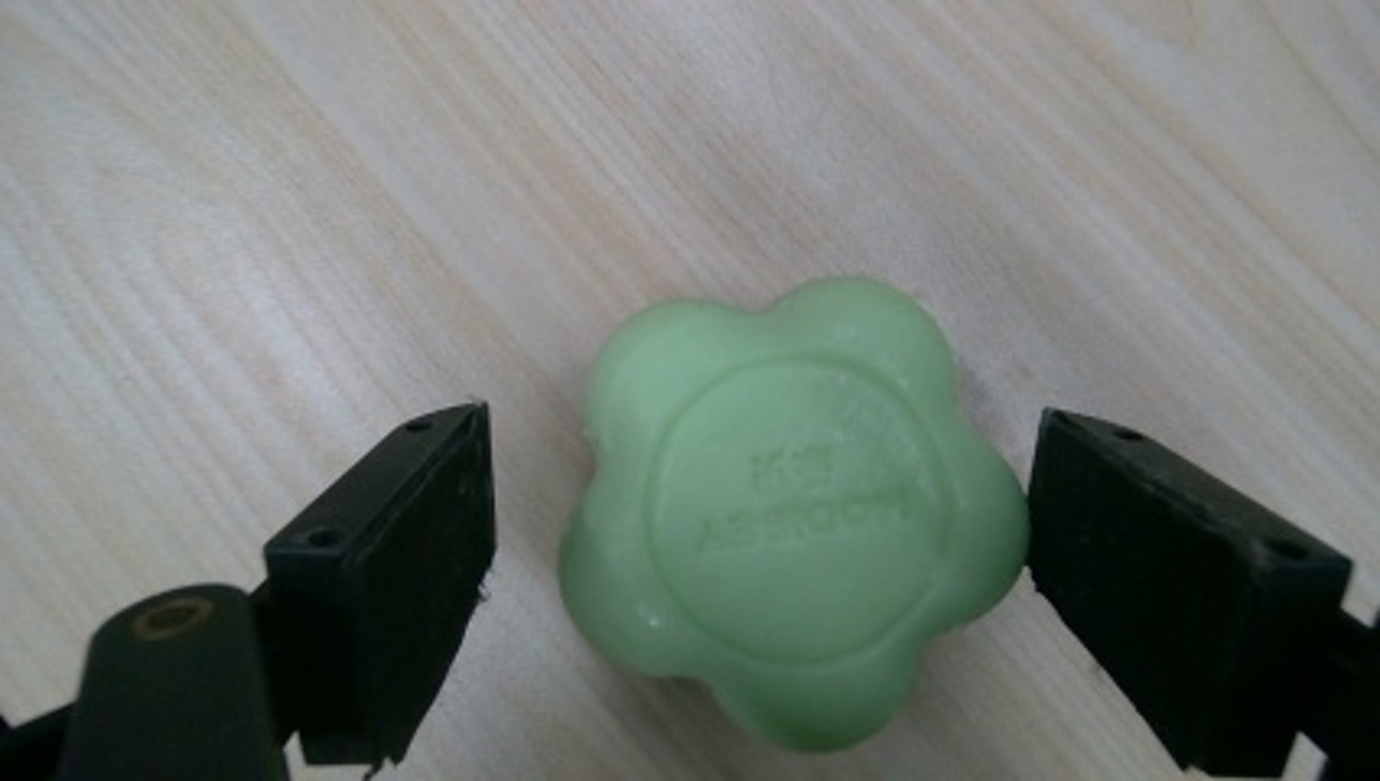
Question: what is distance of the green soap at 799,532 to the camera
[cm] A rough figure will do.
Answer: ~9 cm

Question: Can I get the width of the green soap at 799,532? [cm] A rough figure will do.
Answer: ~6 cm

